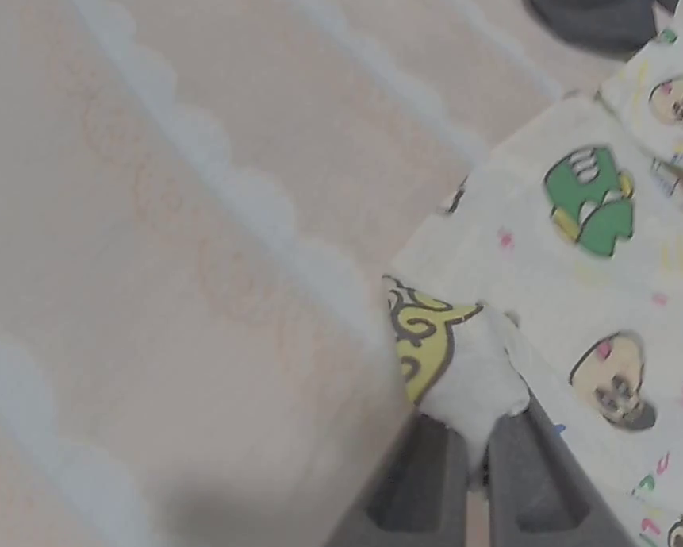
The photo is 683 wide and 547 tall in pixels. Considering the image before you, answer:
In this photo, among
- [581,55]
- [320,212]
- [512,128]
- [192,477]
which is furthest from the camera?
[581,55]

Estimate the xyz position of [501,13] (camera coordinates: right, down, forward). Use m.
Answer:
(0.081, -0.140, 0.181)

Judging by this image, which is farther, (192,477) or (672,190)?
(672,190)

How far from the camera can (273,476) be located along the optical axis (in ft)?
0.320

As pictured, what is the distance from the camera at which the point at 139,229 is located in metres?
0.109

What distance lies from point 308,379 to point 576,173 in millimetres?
125

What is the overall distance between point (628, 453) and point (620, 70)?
0.197 metres

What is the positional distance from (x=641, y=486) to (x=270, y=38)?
201mm

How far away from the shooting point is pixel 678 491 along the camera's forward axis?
0.373 feet

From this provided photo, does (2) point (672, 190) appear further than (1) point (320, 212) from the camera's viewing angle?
Yes

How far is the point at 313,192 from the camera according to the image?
0.124 metres

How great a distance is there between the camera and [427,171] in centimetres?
13.7

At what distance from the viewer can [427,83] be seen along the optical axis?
150 mm

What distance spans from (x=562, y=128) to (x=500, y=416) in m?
0.121

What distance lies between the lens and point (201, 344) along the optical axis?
104mm

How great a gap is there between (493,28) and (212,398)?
0.198 meters

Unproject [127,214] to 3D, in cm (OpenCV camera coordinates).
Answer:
(-5.7, -1.3, 10.9)

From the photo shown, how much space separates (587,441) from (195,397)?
10.6cm

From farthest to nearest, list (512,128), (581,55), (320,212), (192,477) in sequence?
(581,55) → (512,128) → (320,212) → (192,477)

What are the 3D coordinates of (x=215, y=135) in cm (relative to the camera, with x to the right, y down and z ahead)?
(-3.9, -3.9, 12.2)

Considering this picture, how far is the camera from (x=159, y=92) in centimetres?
12.1

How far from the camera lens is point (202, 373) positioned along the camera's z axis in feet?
0.336

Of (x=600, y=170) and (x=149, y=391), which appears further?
(x=600, y=170)
